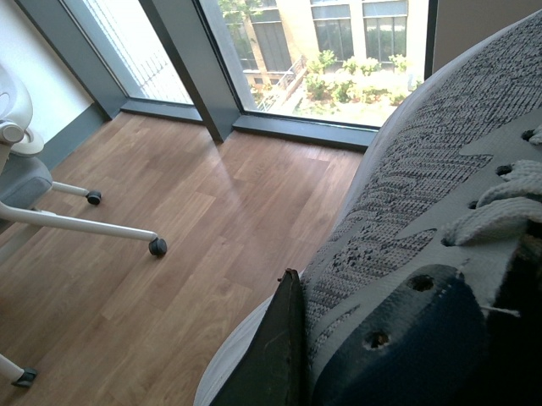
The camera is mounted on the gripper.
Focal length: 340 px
What distance is pixel column 448, row 181 from the camera at, in centimetres?
9.4 cm

What's the distance to pixel column 167, row 200 from the camera position, in centimetres?
129.9 cm

How far back from the lens is pixel column 77, row 205, in centimetres?
144.7 cm

If you measured from the camera, would pixel column 373, row 315 or pixel column 522, row 135 be closer?
pixel column 373, row 315

What's the 3D distance pixel column 467, row 89 to pixel column 77, row 205, in centimetres?
160.5 cm

the depth at pixel column 191, row 216, in centimetres?
119.4 cm

Give the depth of pixel column 467, row 89 relative to the camera. (in centimetres)
12.2 cm

